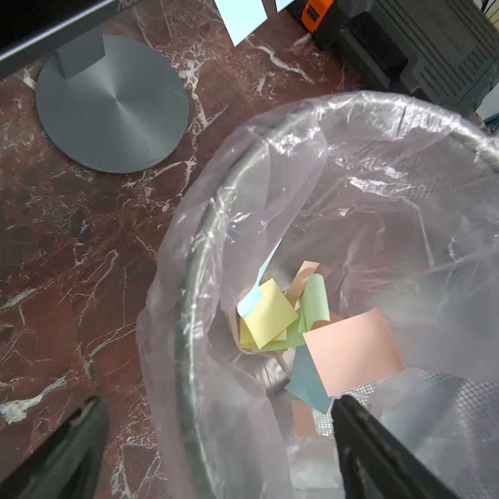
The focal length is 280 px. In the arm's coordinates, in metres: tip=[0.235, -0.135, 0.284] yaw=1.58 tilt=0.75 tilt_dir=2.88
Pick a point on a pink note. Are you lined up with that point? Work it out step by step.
Pink note: at (351, 347)
Spot straight below the gripper: (214, 399)
Gap right in the image ≈ 0.160 m
Gap up in the image ≈ 0.004 m
Image right, in the arm's axes = (cos(yaw), sin(yaw)) = (cos(1.58), sin(1.58)) = (-0.009, 1.000)
Image up, in the arm's axes = (-sin(yaw), cos(yaw)) = (-1.000, -0.009)
Move = gap right × image right + gap up × image up = 0.160 × (-0.009, 1.000) + 0.004 × (-1.000, -0.009) = (-0.005, 0.160) m
New position = tip + move = (0.235, -0.135) + (-0.005, 0.160) = (0.230, 0.025) m
Length of the move = √((-0.005)² + 0.160²) = 0.160 m
Lined up (within 0.02 m)? 0.160 ≥ 0.02, so no
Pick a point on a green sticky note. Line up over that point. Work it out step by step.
Green sticky note: at (315, 298)
Spot straight below the gripper: (214, 399)
Gap right in the image ≈ 0.142 m
Gap up in the image ≈ 0.047 m
Image right, in the arm's axes = (cos(yaw), sin(yaw)) = (cos(1.58), sin(1.58)) = (-0.009, 1.000)
Image up, in the arm's axes = (-sin(yaw), cos(yaw)) = (-1.000, -0.009)
Move = gap right × image right + gap up × image up = 0.142 × (-0.009, 1.000) + 0.047 × (-1.000, -0.009) = (-0.048, 0.142) m
New position = tip + move = (0.235, -0.135) + (-0.048, 0.142) = (0.187, 0.007) m
Length of the move = √((-0.048)² + 0.142²) = 0.150 m
Lined up before the move (within 0.02 m)? 0.150 ≥ 0.02, so no
